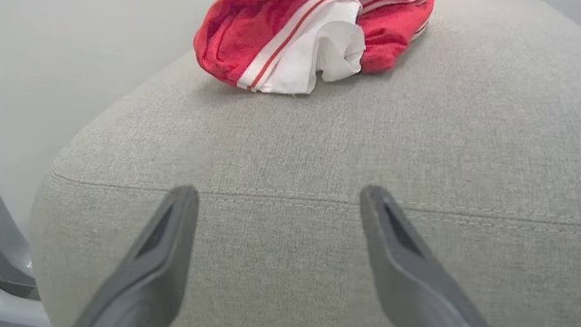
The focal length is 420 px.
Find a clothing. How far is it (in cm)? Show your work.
Position in the image: (290, 32)
Opposite edges: (195, 52), (428, 16)
Size in the image = sqrt((428 - 195)**2 + (52 - 16)**2) = 236 px
True size ~ 21.6 cm
Distance = focal length * true size / size in the image = 420 * 21.6 / 236 = 38.4 cm
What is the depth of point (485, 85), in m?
0.321
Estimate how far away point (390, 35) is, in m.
0.350
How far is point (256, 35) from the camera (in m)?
0.364
